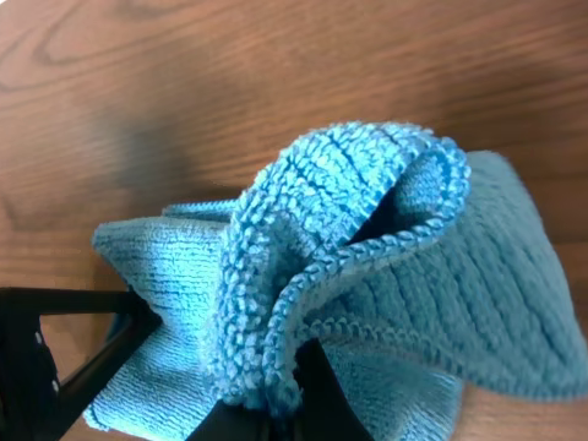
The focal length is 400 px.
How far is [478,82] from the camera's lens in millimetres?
172

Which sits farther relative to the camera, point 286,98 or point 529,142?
point 286,98

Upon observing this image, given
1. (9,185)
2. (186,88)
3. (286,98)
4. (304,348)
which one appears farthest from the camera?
(9,185)

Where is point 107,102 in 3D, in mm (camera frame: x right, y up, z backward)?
(-138, 88, -288)

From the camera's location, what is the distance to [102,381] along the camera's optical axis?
17.6cm

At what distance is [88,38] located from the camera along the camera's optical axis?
0.318m

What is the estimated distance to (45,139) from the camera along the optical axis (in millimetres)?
316

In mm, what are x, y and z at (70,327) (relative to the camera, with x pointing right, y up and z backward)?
(-146, -70, -253)

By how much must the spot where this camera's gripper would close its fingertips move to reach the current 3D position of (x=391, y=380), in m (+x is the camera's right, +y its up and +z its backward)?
(0.037, -0.021, -0.044)

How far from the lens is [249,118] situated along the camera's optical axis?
224 mm

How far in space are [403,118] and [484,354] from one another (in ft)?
0.358

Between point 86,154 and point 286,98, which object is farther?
point 86,154

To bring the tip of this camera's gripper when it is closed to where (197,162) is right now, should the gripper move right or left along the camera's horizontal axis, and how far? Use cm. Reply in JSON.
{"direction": "left", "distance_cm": 5.4}

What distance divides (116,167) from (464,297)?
0.234m

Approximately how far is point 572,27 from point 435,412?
158mm

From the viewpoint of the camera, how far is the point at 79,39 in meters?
0.325

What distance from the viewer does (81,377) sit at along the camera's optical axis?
0.565 feet

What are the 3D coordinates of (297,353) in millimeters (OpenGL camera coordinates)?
(1, -26, -79)

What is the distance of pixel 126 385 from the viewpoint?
195 millimetres

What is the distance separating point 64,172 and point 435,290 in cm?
28.3

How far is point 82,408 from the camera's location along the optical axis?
0.166m

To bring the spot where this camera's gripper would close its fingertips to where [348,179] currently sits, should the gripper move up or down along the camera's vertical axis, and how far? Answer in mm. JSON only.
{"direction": "up", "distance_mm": 44}

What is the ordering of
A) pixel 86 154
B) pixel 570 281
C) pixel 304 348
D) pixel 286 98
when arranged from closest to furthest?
pixel 304 348, pixel 570 281, pixel 286 98, pixel 86 154

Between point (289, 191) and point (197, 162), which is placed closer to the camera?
point (289, 191)

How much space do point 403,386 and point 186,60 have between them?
0.754 feet

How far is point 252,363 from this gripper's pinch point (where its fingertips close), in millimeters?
24

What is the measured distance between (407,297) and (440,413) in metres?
0.055
